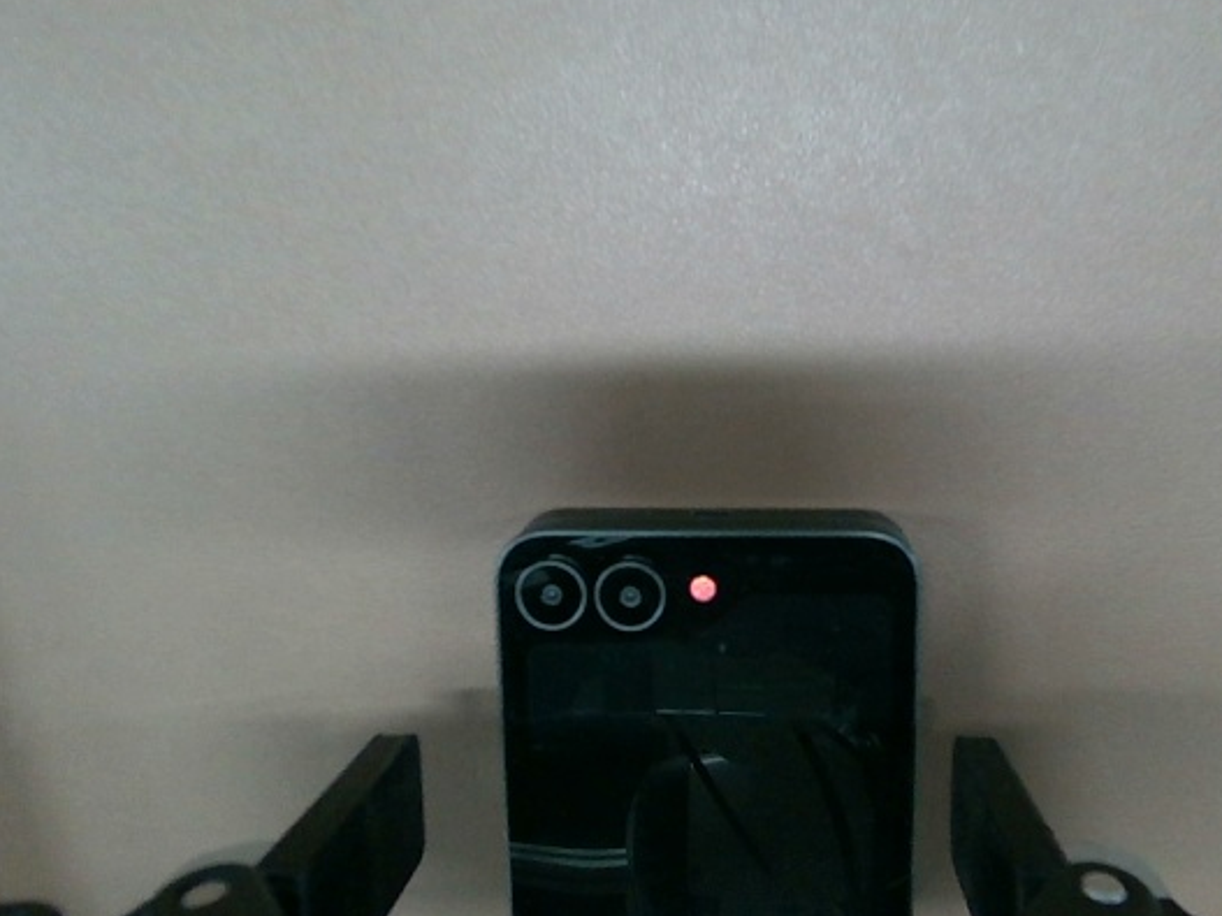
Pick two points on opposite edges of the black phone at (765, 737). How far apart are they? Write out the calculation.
Real span ≈ 6.6 cm
Edges: (504, 737), (914, 737)
Span in the image = 914 - 504 = 410 px
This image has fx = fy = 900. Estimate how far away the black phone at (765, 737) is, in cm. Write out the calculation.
Distance = focal length × real span / span in the image = 900 × 6.6 / 410 = 14.5 cm
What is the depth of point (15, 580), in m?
0.163
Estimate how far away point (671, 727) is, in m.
0.143
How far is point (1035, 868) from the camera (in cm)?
11.3
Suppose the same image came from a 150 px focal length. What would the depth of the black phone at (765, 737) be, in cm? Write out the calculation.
Distance = focal length × real span / span in the image = 150 × 6.6 / 410 = 2.4 cm
